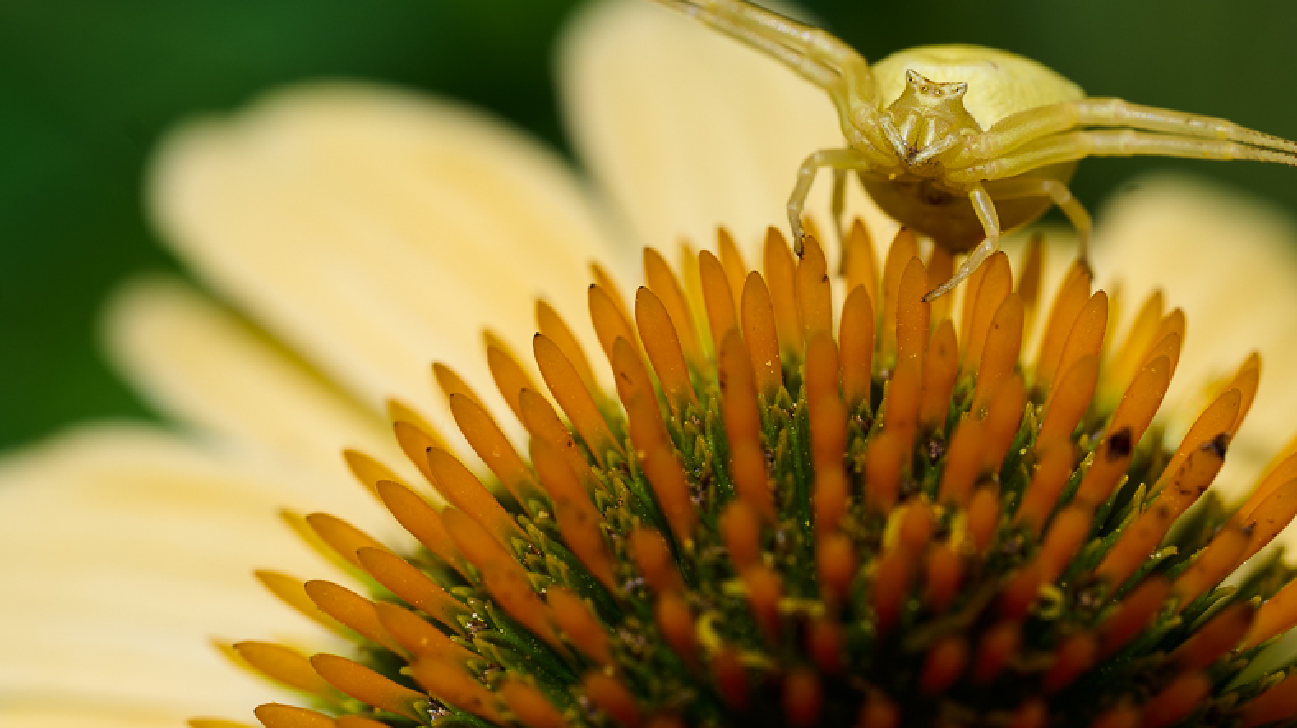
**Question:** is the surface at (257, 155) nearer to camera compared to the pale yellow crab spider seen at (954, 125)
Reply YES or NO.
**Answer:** NO

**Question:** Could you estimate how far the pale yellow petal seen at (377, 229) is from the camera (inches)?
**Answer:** About 3.6 in

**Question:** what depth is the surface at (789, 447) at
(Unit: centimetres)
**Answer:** About 6.8 cm

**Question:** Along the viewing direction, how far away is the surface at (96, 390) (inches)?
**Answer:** About 3.9 in

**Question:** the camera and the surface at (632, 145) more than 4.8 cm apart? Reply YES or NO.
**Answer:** YES

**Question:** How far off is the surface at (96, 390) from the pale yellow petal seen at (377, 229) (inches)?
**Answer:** About 0.7 in

